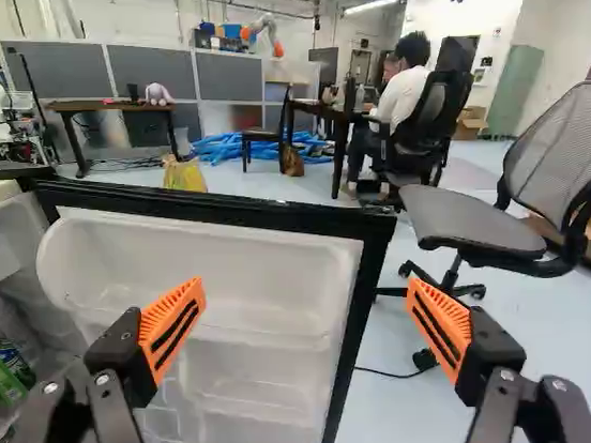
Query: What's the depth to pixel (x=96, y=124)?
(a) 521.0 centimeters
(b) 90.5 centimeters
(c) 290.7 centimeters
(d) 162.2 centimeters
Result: (c) 290.7 centimeters
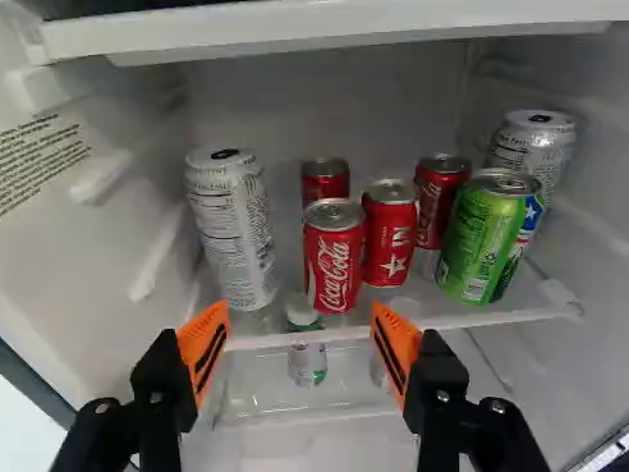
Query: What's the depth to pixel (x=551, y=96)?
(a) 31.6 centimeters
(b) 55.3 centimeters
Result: (a) 31.6 centimeters
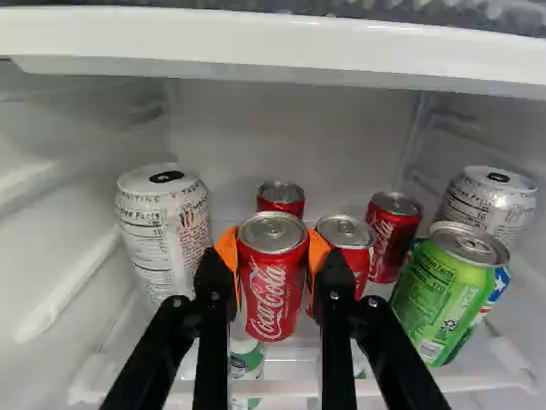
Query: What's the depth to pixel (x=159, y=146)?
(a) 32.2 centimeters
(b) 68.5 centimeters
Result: (a) 32.2 centimeters
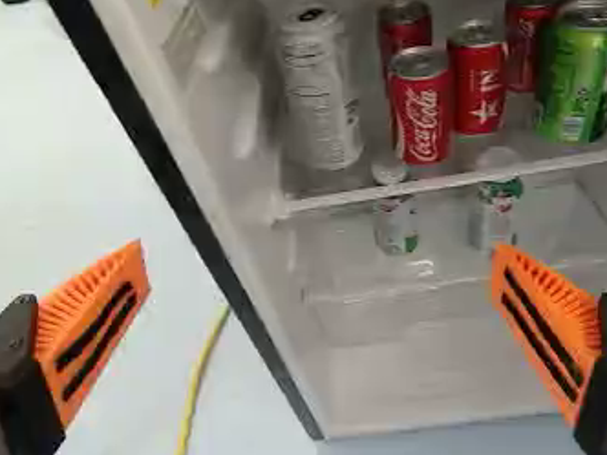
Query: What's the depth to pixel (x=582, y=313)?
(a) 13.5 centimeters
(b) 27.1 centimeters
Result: (a) 13.5 centimeters
